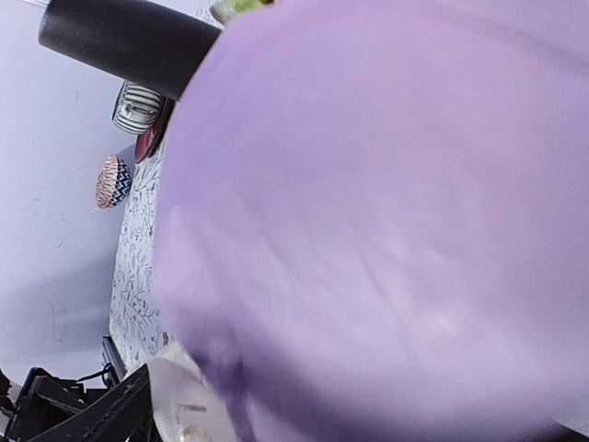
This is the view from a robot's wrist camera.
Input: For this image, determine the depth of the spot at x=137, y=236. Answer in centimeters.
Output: 47 cm
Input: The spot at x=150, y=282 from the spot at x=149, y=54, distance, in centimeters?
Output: 28 cm
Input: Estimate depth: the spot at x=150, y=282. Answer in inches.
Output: 15 in
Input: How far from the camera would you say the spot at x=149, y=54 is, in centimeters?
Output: 25 cm
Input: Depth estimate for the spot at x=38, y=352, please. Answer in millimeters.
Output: 508 mm
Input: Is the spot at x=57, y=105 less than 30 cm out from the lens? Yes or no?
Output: No
